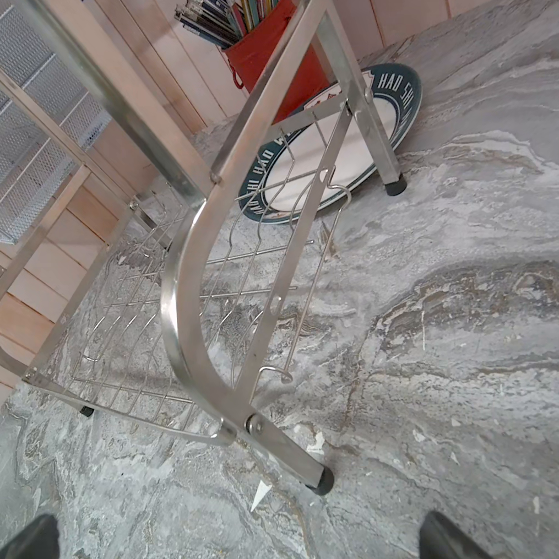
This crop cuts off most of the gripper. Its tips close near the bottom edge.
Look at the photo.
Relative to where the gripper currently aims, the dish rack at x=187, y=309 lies 1.8 centimeters left and 2.6 centimeters up.
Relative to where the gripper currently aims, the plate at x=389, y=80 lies 15.6 centimeters right and 12.4 centimeters up.
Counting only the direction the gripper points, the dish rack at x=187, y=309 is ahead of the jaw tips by 7.1 centimeters.
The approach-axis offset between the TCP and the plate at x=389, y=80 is 36.2 centimeters.
